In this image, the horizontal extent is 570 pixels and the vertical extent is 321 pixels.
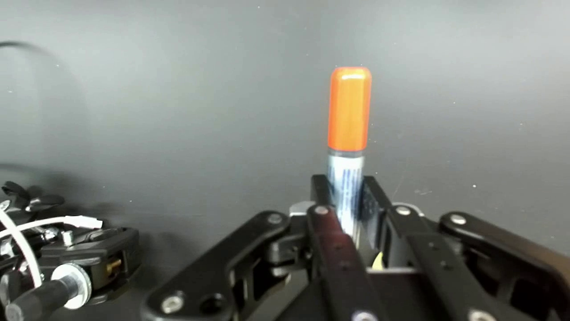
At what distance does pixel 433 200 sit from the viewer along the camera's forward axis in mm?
335

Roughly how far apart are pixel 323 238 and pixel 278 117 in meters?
0.246

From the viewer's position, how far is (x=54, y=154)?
0.354 metres

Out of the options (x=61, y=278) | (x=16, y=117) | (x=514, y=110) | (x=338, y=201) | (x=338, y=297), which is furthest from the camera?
(x=16, y=117)

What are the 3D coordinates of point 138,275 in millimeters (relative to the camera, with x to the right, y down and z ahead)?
(-162, 125, 359)

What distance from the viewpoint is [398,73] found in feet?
1.074

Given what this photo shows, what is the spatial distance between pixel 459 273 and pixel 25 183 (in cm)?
42.9

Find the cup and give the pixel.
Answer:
[377, 262]

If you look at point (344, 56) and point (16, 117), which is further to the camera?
point (16, 117)

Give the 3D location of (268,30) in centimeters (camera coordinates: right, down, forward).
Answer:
(-1.8, -13.4, 33.2)

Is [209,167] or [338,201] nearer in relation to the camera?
[338,201]

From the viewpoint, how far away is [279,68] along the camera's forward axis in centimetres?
33.4

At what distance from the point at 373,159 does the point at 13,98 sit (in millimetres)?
389

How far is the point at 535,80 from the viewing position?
1.052ft

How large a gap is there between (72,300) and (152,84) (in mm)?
210

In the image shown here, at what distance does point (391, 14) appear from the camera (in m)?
0.324

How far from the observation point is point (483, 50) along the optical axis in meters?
0.321

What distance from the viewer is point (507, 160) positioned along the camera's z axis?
328mm
